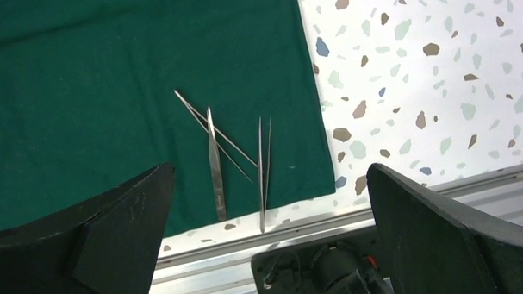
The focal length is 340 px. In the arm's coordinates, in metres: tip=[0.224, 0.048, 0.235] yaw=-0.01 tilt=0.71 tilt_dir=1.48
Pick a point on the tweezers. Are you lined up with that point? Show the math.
Tweezers: at (213, 147)
Spot straight below the gripper: (257, 113)
Gap right in the image: about -0.048 m
Gap up in the image: about -0.035 m
Image right, in the arm's axes = (cos(yaw), sin(yaw)) = (cos(-0.01), sin(-0.01)) = (1.000, -0.010)
Image up, in the arm's axes = (-sin(yaw), cos(yaw)) = (0.010, 1.000)
Move = gap right * image right + gap up * image up = -0.048 * (1.000, -0.010) + (-0.035) * (0.010, 1.000) = (-0.048, -0.035) m
Goal = tip + move = (0.224, 0.048) + (-0.048, -0.035) = (0.176, 0.013) m
Length of the move = sqrt((-0.048)^2 + (-0.035)^2) = 0.059 m
Lined up (within 0.02 m)? 0.059 >= 0.02, so no
